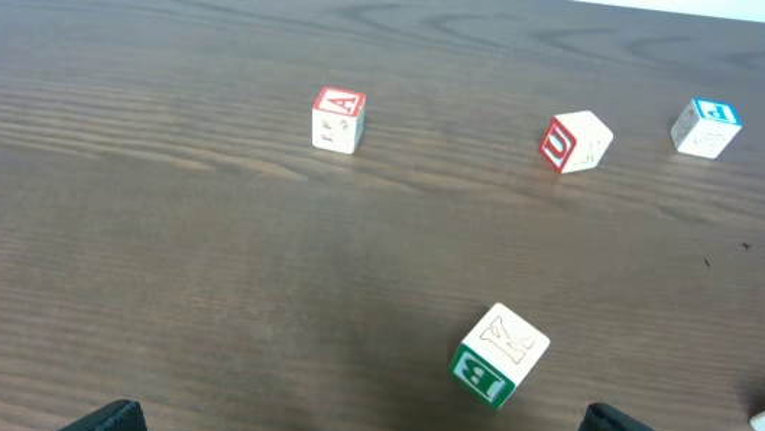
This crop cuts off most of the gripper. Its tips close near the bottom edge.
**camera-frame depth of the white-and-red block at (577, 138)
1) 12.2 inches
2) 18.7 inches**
1)

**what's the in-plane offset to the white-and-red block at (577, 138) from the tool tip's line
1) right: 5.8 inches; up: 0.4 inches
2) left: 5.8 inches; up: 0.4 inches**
1)

